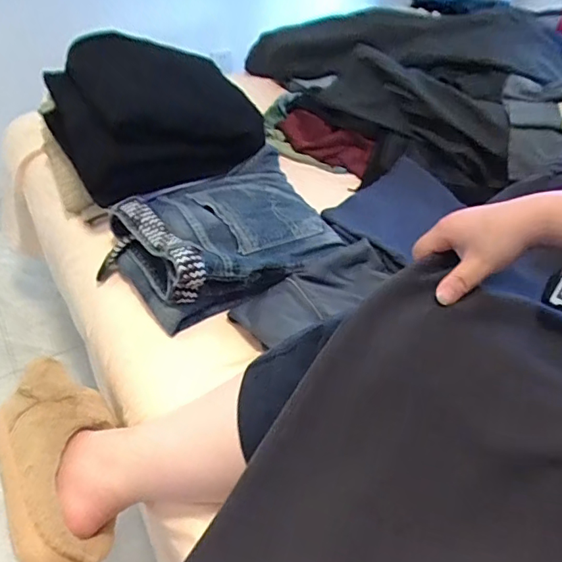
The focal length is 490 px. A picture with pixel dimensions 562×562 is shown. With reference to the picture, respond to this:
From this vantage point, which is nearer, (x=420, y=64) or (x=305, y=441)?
(x=305, y=441)

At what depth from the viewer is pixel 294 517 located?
0.375 meters

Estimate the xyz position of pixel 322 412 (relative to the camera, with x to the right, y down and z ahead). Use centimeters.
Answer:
(3.5, 11.0, 41.2)

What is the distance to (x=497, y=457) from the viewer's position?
1.179 feet

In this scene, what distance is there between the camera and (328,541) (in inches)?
14.16

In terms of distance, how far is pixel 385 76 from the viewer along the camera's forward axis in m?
1.005

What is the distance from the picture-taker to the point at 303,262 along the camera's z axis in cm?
71.9

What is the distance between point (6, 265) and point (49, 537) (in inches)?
45.52

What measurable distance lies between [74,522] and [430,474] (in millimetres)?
383

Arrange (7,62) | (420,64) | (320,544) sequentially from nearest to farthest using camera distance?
(320,544), (420,64), (7,62)

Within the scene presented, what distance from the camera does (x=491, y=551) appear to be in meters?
0.337

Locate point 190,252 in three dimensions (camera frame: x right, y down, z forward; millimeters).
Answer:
(-117, -37, 636)

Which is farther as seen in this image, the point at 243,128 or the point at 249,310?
the point at 243,128

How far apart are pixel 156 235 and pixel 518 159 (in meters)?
0.628

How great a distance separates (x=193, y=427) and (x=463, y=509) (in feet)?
0.901

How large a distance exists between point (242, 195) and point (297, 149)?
0.293m

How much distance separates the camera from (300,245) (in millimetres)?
738

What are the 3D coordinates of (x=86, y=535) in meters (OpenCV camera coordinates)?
(-0.207, 0.271, 0.522)

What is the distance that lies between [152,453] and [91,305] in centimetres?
32.1

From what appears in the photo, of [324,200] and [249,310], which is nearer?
[249,310]

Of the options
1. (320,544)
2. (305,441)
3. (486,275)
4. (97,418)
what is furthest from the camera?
(97,418)

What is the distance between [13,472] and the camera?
0.545 metres

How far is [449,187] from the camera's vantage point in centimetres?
90.8
